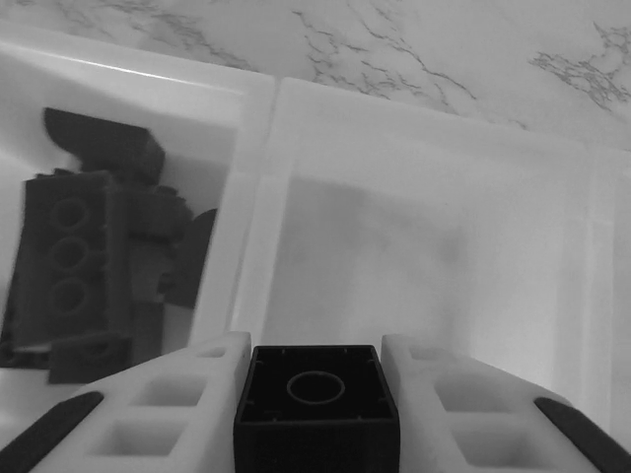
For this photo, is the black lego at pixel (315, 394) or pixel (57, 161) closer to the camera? The black lego at pixel (315, 394)
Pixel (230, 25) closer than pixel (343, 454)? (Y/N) N
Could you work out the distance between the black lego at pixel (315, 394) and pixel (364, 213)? 143 mm
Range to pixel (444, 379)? 70 mm
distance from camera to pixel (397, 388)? 76 mm
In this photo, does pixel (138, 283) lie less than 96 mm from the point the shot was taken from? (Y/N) N
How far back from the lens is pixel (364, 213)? 213 mm
